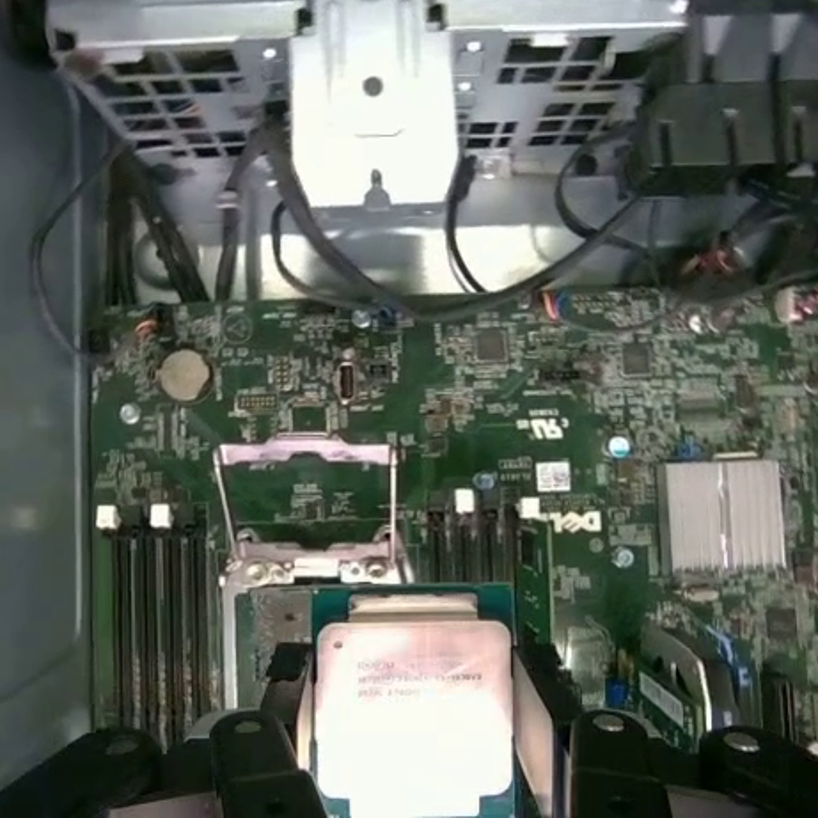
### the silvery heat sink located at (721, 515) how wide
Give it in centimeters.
It measures about 4.4 cm.

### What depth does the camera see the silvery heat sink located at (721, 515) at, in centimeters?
Around 26.7 cm.

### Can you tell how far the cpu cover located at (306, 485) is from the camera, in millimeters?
280 mm or so.

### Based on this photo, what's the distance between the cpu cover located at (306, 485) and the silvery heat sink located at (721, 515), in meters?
0.160 m or so.

